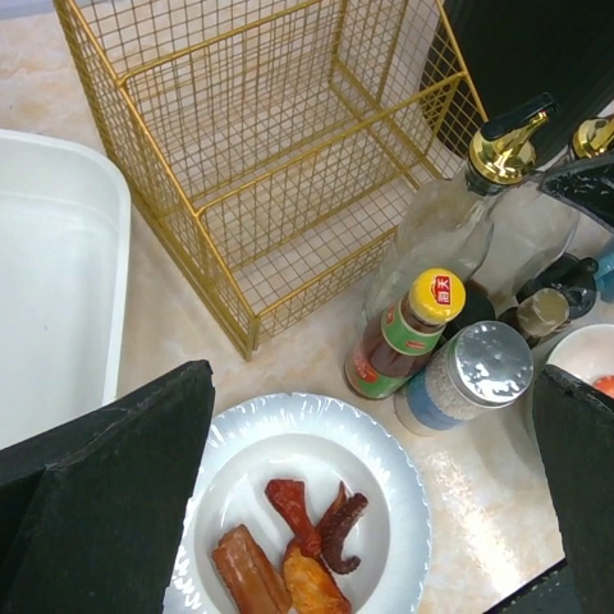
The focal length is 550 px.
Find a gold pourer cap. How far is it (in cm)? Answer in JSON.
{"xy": [503, 152], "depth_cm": 28.3}
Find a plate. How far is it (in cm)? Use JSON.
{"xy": [296, 435], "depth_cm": 43.9}
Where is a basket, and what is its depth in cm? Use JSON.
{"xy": [276, 105], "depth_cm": 59.1}
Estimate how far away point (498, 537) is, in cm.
47.3
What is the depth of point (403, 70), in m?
0.648
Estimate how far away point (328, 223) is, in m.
0.550
